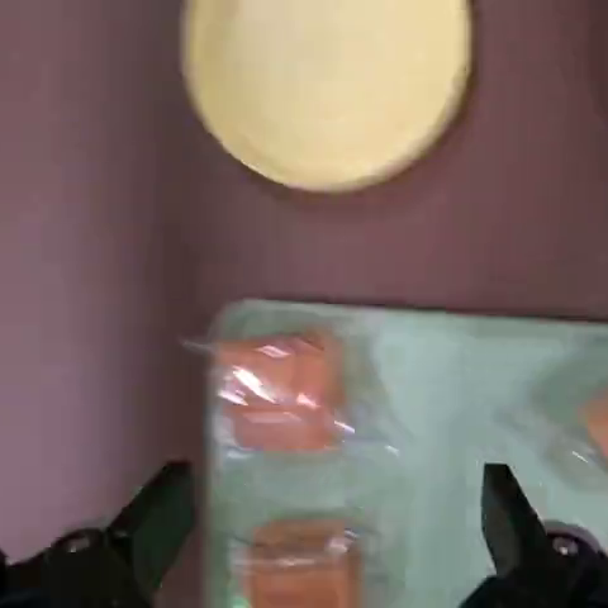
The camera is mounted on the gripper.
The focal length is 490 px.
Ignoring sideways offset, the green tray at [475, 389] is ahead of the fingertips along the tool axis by 19.3 cm.
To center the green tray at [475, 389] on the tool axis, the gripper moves 8.2 cm right and 3.0 cm down.
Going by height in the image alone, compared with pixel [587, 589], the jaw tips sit higher.
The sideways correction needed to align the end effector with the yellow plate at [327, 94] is 2.2 cm left.
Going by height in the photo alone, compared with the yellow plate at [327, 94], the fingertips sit lower.
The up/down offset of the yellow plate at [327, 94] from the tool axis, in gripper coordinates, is 17.5 cm up.
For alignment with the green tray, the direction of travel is right.
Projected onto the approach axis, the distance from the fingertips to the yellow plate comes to 20.2 cm.
